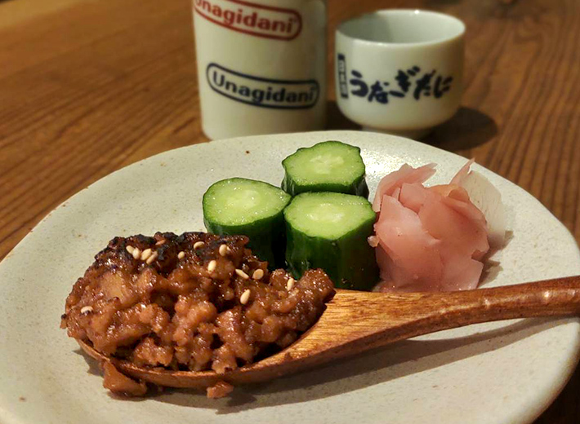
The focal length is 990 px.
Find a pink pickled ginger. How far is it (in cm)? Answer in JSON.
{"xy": [428, 232], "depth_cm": 33.0}
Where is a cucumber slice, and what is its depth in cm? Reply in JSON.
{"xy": [332, 238], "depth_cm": 32.7}
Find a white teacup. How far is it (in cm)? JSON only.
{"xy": [400, 69], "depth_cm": 42.8}
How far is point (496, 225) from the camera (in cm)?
34.2
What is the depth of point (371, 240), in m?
0.335
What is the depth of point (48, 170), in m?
0.444
